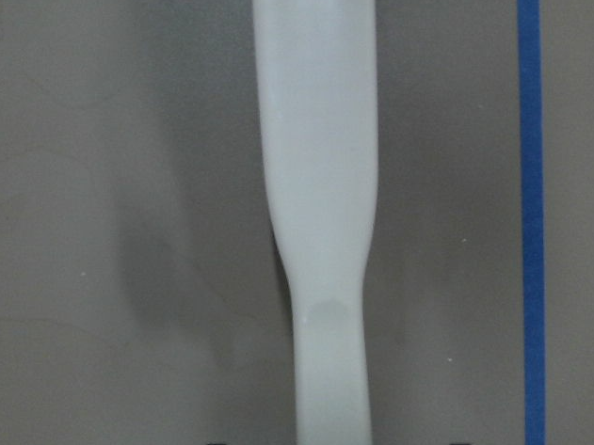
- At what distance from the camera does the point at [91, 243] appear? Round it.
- Maybe 19 centimeters.
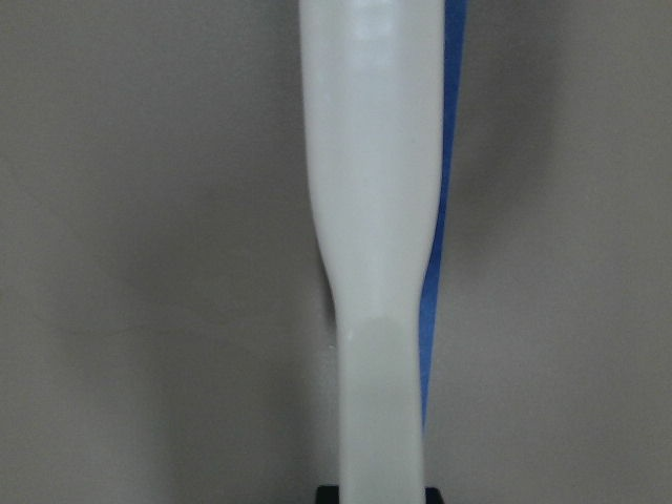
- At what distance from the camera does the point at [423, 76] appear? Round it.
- Maybe 13 centimeters.
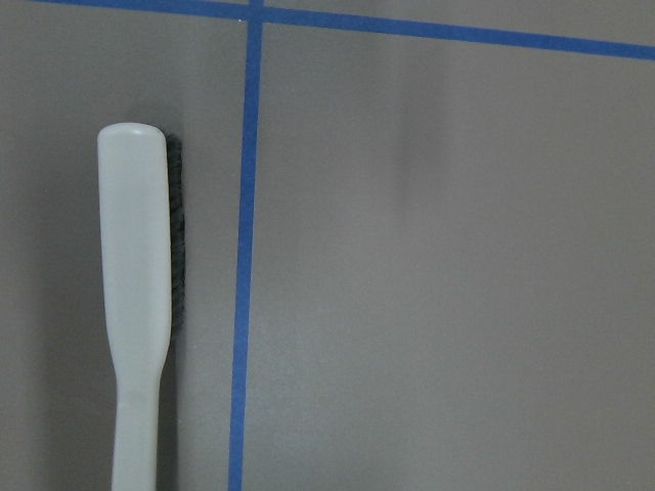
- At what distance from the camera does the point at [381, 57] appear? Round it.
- Maybe 33 centimeters.
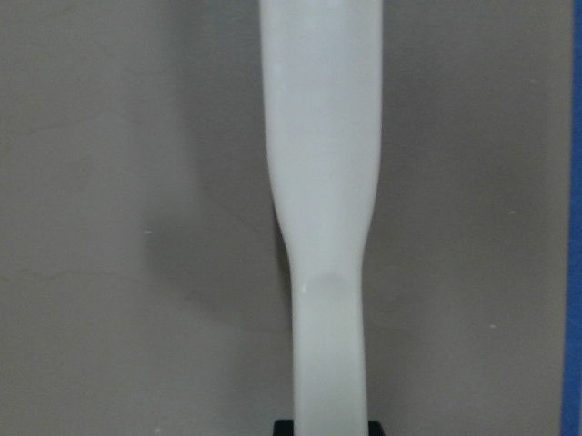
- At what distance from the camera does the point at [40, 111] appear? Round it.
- Maybe 20 centimeters.
